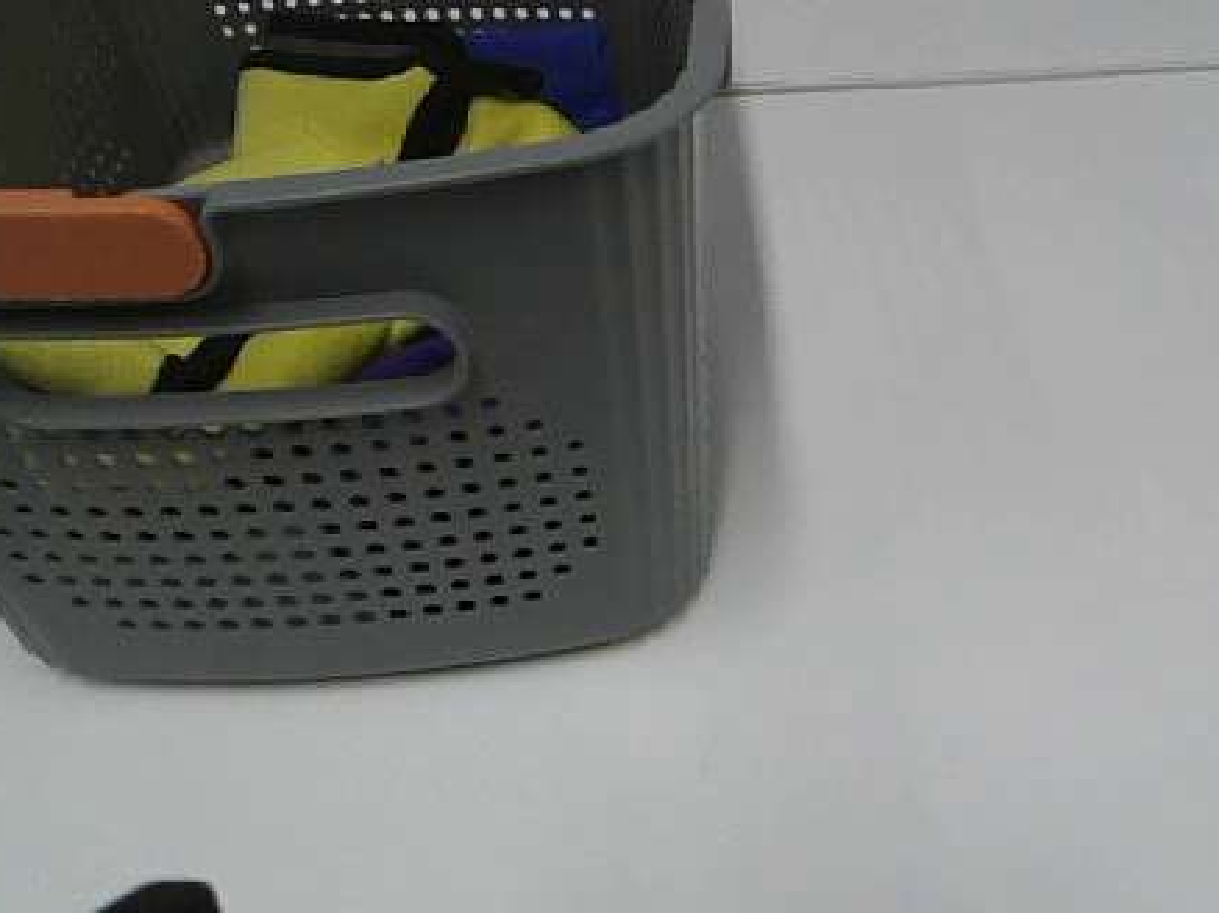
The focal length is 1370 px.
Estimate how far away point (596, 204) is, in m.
0.303
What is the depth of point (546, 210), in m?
0.301
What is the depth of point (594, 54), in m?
0.582
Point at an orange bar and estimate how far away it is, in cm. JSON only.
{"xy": [43, 246], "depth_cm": 28.8}
